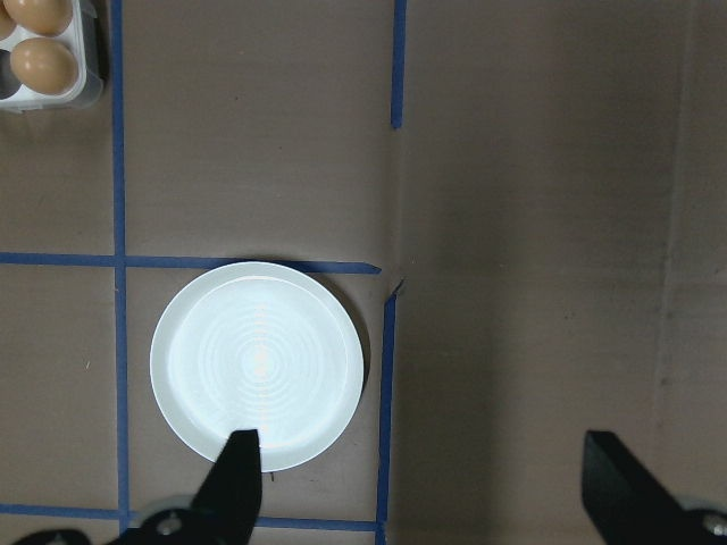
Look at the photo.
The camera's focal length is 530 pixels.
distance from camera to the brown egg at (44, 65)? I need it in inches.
15.3
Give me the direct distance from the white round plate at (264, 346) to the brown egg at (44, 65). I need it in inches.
10.8
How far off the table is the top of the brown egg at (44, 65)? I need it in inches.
2.2
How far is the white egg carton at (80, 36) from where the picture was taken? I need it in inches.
16.2
